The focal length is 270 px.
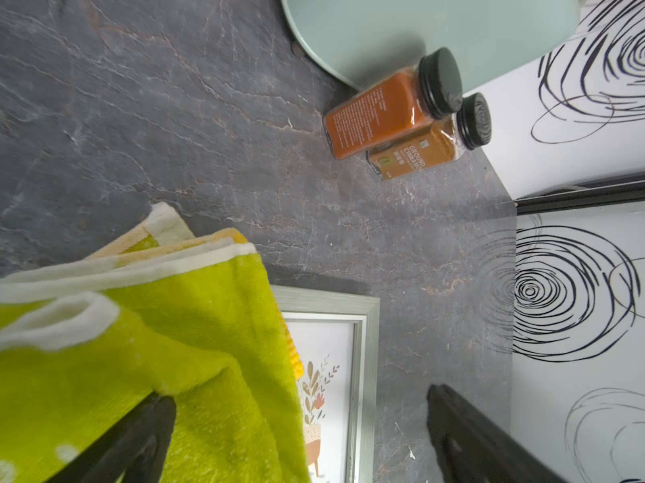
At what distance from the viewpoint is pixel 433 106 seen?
0.197 metres

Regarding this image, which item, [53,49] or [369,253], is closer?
[53,49]

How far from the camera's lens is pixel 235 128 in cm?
19.1

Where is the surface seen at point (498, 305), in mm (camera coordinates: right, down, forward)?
(358, 124, 589)

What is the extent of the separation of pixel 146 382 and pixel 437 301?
37.5cm

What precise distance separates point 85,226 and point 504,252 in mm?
736

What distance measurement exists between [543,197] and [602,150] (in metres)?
0.161

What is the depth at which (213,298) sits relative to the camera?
141mm

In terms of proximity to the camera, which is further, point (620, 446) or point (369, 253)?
point (620, 446)

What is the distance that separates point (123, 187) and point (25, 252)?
0.167 feet

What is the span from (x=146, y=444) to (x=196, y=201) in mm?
128

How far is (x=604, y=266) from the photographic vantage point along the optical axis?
66.5 centimetres

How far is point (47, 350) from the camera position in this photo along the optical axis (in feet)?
0.314

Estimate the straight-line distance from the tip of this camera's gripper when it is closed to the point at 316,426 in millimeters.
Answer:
157

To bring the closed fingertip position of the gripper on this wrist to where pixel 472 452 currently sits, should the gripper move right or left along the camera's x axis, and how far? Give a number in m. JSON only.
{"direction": "right", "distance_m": 0.047}

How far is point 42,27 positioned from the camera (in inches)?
4.80

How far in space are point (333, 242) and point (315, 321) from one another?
0.069m

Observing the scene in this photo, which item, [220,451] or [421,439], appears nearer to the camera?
[220,451]

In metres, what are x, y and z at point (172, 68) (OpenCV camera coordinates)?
(-0.095, -0.102, 0.163)

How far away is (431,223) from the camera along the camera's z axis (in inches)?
15.61

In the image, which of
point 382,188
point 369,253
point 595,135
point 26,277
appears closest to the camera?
point 26,277

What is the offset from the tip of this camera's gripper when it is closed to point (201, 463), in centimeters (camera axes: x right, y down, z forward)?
(-4.9, 4.5, 2.6)

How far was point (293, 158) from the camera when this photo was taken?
0.228 m

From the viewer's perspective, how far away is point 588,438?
1.896 ft

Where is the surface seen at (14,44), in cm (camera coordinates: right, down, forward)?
(-14.4, -8.7, 11.5)

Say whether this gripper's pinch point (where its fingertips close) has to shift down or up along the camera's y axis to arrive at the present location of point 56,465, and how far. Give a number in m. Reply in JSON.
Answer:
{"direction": "down", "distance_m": 0.026}

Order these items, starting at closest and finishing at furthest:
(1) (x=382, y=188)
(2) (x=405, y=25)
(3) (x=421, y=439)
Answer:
1. (2) (x=405, y=25)
2. (1) (x=382, y=188)
3. (3) (x=421, y=439)
